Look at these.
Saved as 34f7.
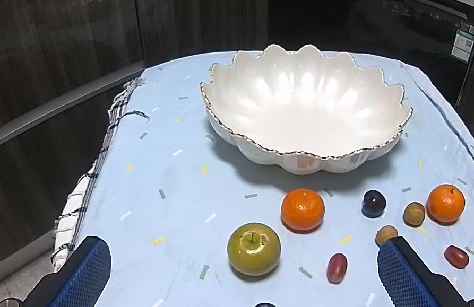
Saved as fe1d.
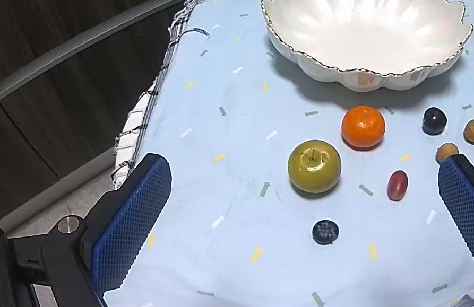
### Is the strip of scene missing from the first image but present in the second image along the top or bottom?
bottom

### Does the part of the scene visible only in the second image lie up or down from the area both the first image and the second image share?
down

